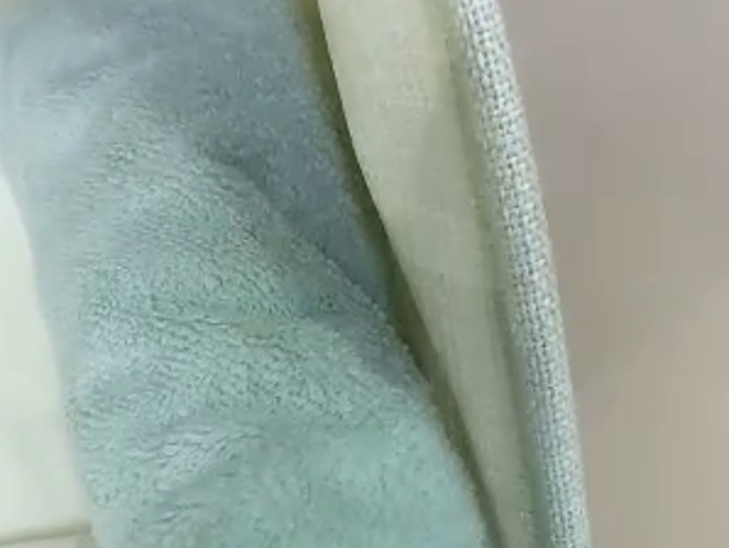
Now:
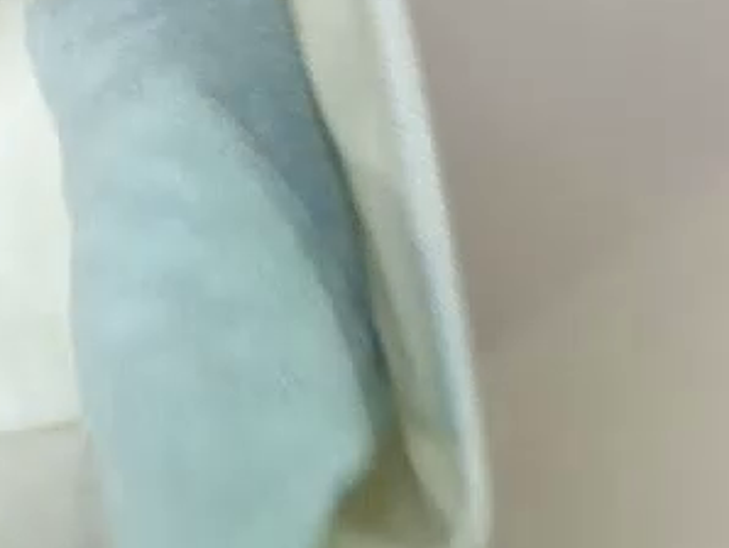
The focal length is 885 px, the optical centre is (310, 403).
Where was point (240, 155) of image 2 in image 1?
[267, 274]
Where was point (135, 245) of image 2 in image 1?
[139, 423]
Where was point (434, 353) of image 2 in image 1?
out of view
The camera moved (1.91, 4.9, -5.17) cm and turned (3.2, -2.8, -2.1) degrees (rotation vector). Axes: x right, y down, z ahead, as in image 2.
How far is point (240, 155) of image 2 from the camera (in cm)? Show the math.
Match in image 1: (267, 274)
Lens distortion: small
With the camera's turn undone = (267, 274) rotated by (-3.2, 2.8, 2.1) degrees = (314, 324)
Disparity in y = 324 - 155 = 169 px
Pixels from centre = 324 - 403 = -79 px
Depth = (focal length * move down - pixels from centre * move ahead) / disparity = (885 * 4.9 - (-79) * (-5.17)) / 169 = (4336.5 - 408.43) / 169 = 3928.07 / 169 = 23.2 cm
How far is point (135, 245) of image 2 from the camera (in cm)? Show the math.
Match in image 1: (139, 423)
Lens distortion: small
With the camera's turn undone = (139, 423) rotated by (-3.2, 2.8, 2.1) degrees = (182, 467)
Disparity in y = 467 - 245 = 222 px
Pixels from centre = 467 - 403 = 64 px
Depth = (focal length * move down - pixels from centre * move ahead) / disparity = (885 * 4.9 - 64 * (-5.17)) / 222 = (4336.5 - (-330.88)) / 222 = 4667.38 / 222 = 21.0 cm
